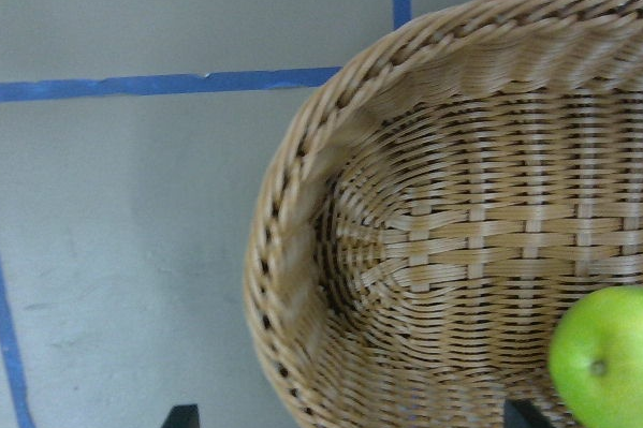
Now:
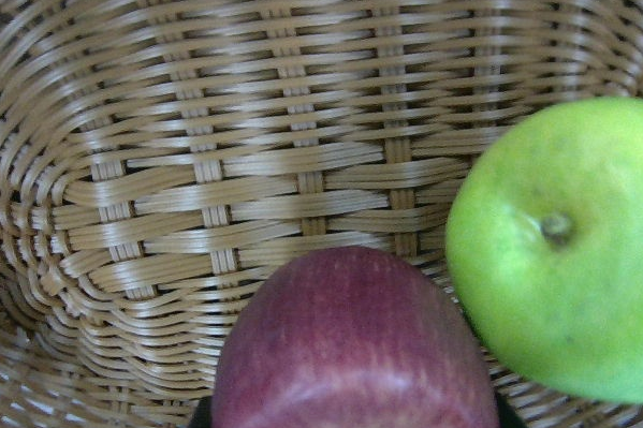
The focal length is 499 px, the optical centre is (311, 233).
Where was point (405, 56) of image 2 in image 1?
[594, 159]
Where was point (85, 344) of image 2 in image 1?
[371, 322]
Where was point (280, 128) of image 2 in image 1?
[520, 193]
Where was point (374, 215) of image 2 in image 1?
[564, 249]
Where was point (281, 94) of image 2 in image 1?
[523, 175]
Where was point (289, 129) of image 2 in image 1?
[524, 194]
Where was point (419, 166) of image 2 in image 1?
[594, 221]
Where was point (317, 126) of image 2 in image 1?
[539, 194]
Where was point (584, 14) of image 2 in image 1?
out of view
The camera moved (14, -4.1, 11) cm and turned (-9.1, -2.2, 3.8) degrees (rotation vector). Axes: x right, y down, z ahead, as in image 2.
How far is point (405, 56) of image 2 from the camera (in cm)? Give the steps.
Match in image 1: (594, 159)
Lens distortion: small
Corrected for the turn = (594, 159) rotated by (9.1, 2.2, -3.8) degrees = (624, 52)
Parallax in x = 624 - 405 = 219 px
Pixels from centre = 624 - 311 = 313 px
Depth = (focal length * move right - pixels from centre * move ahead) / parallax = (499 * 14 - 313 * 11) / 219 = (6986 - 3443) / 219 = 3543 / 219 = 16.2 cm
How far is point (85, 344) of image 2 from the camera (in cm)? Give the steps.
Match in image 1: (371, 322)
Lens distortion: small
Corrected for the turn = (371, 322) rotated by (9.1, 2.2, -3.8) degrees = (393, 237)
Parallax in x = 393 - 85 = 308 px
Pixels from centre = 393 - 311 = 82 px
Depth = (focal length * move right - pixels from centre * move ahead) / parallax = (499 * 14 - 82 * 11) / 308 = (6986 - 902) / 308 = 6084 / 308 = 19.8 cm
